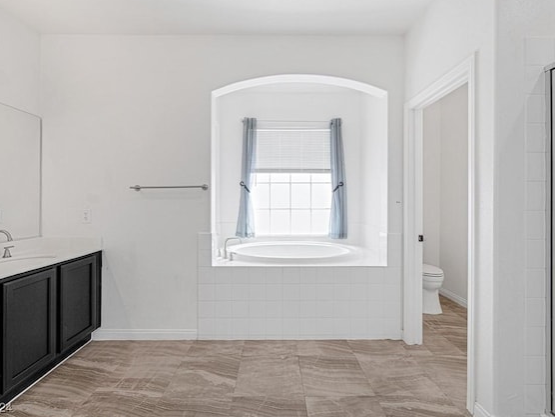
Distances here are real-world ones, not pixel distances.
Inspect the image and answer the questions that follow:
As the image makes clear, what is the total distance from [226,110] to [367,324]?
284 cm

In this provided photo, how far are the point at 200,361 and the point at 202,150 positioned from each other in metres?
1.64

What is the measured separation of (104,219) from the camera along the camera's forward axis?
11.6 feet

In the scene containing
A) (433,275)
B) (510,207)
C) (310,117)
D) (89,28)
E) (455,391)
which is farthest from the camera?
(310,117)

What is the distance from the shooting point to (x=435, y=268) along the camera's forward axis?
4.35 m

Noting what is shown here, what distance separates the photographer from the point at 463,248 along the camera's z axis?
4.70 m

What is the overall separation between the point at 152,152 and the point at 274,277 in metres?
1.44

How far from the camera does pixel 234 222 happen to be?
4.95 metres

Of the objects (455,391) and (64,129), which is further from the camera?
(64,129)

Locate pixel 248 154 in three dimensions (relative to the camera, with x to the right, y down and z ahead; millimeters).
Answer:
(-333, -609, 4855)

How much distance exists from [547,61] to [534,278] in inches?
41.8

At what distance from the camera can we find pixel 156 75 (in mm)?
3555

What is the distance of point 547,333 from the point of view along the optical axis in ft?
6.89

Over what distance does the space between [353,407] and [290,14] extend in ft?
8.73

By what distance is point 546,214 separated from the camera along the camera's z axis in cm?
210

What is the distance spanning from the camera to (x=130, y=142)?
3546mm

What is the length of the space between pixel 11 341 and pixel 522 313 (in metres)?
2.66

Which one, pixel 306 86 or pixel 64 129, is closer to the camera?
pixel 64 129

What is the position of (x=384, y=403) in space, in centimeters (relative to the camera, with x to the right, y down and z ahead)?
(61, 111, 246)

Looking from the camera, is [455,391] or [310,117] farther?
[310,117]

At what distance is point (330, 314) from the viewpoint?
355 centimetres

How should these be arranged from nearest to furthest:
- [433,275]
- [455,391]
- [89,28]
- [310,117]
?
[455,391] → [89,28] → [433,275] → [310,117]

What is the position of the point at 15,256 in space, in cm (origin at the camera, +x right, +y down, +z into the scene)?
(-190, 35, 311)
